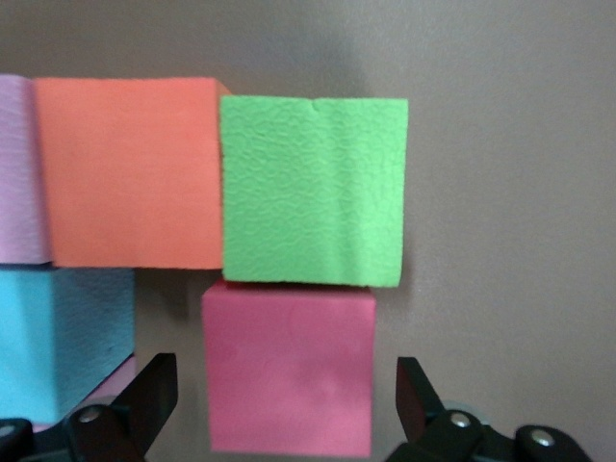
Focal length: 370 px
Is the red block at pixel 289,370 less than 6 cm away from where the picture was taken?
no
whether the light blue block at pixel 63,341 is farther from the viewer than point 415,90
no
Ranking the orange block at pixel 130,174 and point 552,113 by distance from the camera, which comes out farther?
point 552,113
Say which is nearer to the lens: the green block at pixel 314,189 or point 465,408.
green block at pixel 314,189
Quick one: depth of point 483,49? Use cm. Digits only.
16.5
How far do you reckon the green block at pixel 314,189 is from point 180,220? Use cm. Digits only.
4.5
